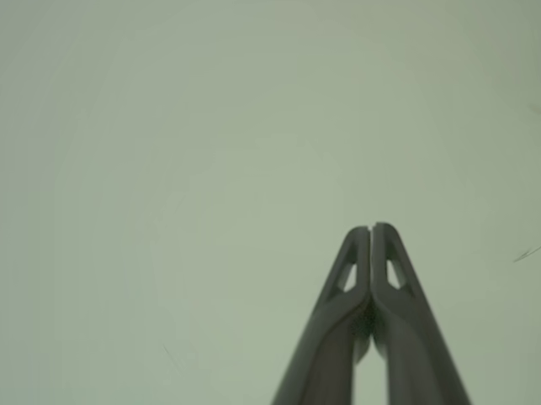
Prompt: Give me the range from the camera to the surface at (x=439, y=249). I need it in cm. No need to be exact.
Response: It's roughly 63 centimeters from the lens.

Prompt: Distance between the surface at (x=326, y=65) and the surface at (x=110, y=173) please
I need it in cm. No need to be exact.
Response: About 31 centimeters.

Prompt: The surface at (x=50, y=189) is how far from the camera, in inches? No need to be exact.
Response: Close to 24 inches.

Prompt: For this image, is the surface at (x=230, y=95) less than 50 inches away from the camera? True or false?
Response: True.

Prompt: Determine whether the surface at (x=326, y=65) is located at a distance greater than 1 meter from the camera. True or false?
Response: False.

